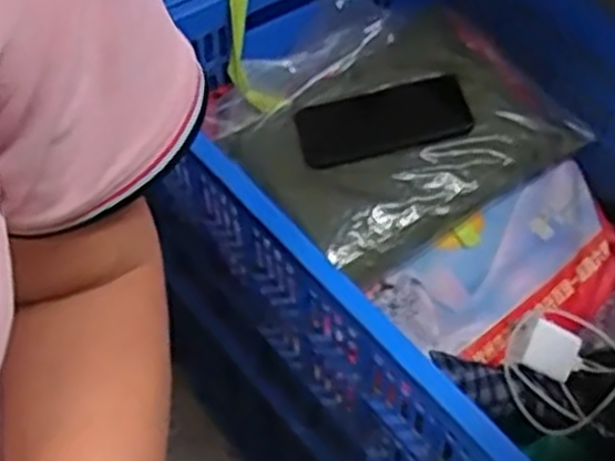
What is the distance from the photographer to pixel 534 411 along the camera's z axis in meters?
0.757

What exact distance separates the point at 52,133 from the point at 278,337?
1.803 ft

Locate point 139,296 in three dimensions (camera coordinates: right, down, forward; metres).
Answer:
(-0.080, 0.032, 0.426)

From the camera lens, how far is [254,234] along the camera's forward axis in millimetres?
749

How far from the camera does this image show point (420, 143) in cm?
85.9

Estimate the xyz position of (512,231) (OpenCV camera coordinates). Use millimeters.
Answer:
(203, 1, 861)

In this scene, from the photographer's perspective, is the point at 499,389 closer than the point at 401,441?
No

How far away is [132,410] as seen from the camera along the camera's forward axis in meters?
0.394

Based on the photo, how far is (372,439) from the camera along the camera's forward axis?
77.6 cm

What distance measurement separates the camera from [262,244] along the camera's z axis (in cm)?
75.6

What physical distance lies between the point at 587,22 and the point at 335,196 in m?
0.304

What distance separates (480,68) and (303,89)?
7.31 inches

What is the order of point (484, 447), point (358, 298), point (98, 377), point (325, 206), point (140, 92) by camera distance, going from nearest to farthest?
point (140, 92) < point (98, 377) < point (484, 447) < point (358, 298) < point (325, 206)

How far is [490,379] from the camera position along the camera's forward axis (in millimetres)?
763

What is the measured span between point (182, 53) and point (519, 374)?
20.86 inches

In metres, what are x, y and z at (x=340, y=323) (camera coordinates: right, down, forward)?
(0.026, 0.073, 0.693)

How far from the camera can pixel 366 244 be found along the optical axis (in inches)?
32.34

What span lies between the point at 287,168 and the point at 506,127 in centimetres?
22.1

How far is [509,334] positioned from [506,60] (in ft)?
0.990

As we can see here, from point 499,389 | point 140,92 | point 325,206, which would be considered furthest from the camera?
point 325,206

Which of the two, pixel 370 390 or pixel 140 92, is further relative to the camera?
pixel 370 390

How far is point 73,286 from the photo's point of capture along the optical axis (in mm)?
404

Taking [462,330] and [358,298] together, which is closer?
[358,298]
